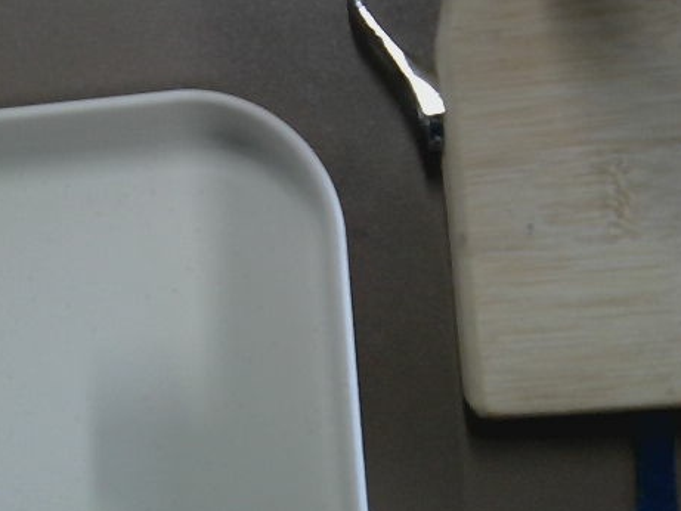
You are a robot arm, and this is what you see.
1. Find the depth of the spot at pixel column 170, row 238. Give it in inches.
The spot at pixel column 170, row 238 sits about 6.2 in away.
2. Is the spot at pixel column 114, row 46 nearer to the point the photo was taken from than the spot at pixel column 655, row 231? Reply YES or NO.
NO
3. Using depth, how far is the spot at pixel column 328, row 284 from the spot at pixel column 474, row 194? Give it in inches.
Just about 1.5 in.
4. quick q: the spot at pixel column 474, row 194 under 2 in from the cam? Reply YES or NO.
NO
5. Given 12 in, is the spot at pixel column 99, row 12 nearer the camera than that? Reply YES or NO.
YES
